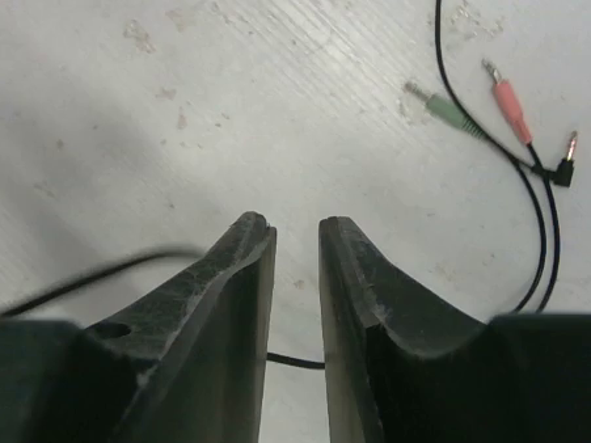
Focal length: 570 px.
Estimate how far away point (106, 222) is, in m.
0.313
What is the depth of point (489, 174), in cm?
28.9
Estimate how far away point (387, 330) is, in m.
0.072
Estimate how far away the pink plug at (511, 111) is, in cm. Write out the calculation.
Physical size: about 4.7 cm
Edge pixels: (488, 61), (528, 145)
Apparent size = sqrt((528 - 488)^2 + (145 - 61)^2) = 93 px
Depth = focal length * physical size / apparent size = 570 * 4.7 / 93 = 28.8 cm
